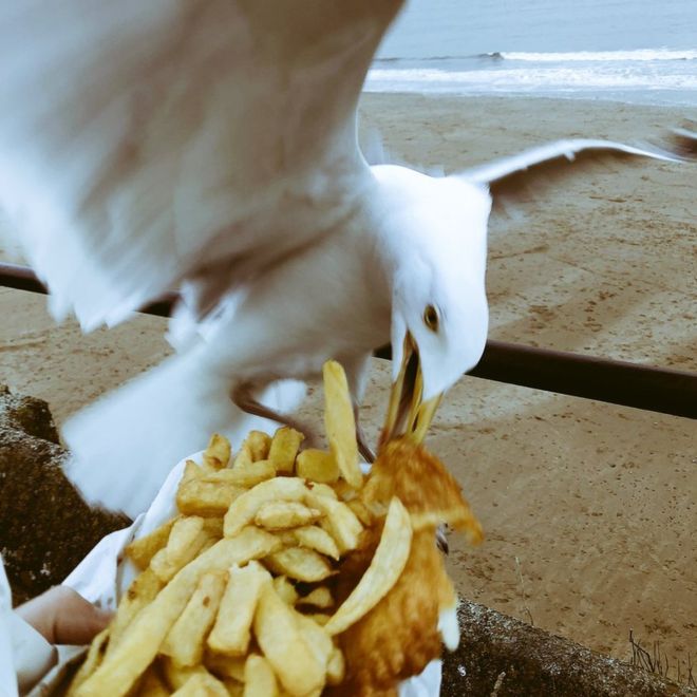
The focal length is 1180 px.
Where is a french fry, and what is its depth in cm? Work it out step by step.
Location: (169, 610)
Edge pixels: (78, 695), (256, 528)
Size in the image = √((256 − 78)² + (695 − 528)²) = 244 px
True size ≈ 11.9 cm
Depth = focal length × true size / size in the image = 1180 × 11.9 / 244 = 57.5 cm
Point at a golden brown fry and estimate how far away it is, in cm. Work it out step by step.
Location: (377, 569)
Edge pixels: (336, 634), (408, 512)
Size in the image = √((408 − 336)² + (634 − 512)²) = 142 px
True size ≈ 6.9 cm
Depth = focal length × true size / size in the image = 1180 × 6.9 / 142 = 57.3 cm
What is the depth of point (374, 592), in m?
0.571
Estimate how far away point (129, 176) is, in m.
0.726
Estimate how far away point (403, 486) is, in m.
0.618
